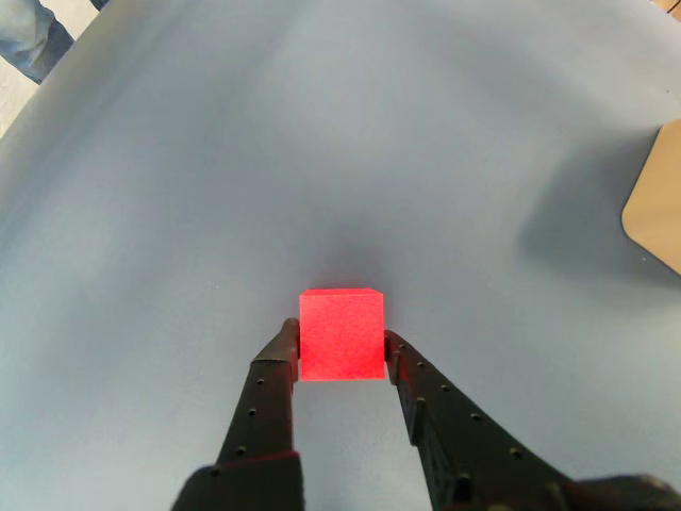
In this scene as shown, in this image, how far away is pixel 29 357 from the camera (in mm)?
149

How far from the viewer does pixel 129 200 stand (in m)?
0.157

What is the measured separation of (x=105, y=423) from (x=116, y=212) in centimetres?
12.3

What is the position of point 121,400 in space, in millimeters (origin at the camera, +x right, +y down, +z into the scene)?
(-123, 85, 151)

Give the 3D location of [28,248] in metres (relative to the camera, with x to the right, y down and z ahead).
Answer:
(-0.182, -0.004, 0.153)

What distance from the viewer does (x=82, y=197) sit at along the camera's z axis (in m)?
0.156

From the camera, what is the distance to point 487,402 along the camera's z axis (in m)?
0.160

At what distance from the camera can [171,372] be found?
0.507 ft

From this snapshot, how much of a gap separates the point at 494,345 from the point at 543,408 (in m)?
0.050

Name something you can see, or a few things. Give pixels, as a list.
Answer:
- red cube (341, 335)

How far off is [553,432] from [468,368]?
67 mm

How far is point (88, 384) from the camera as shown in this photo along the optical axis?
0.494ft

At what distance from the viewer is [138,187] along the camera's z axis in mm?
158

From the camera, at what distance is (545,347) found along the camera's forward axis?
0.536 ft

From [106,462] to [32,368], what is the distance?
0.070m
